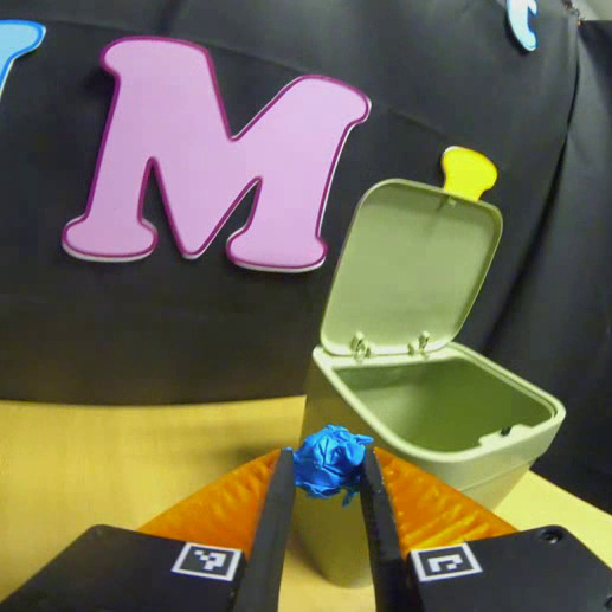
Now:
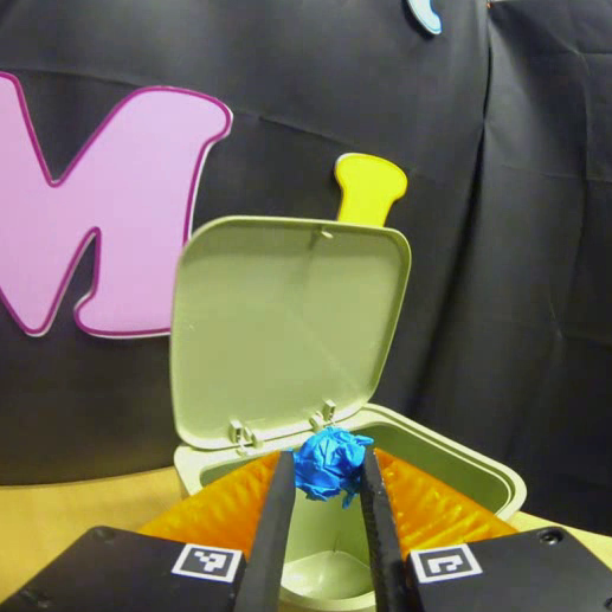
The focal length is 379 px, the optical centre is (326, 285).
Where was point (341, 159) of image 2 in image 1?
[447, 150]
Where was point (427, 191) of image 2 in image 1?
[512, 187]
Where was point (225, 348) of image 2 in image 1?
[369, 272]
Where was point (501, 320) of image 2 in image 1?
[560, 310]
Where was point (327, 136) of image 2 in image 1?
[438, 131]
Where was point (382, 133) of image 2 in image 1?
[482, 132]
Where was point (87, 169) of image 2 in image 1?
[258, 131]
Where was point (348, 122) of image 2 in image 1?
[456, 121]
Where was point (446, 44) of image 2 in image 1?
[540, 59]
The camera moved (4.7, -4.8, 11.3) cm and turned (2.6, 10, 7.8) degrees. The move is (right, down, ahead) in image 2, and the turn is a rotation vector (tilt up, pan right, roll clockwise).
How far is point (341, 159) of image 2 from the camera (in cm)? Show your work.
In image 1: (447, 150)
Lens distortion: too large to triangulate
Estimated depth ≈ 50.6 cm
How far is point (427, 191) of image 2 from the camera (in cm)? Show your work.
In image 1: (512, 187)
Lens distortion: too large to triangulate
Estimated depth ≈ 65.4 cm
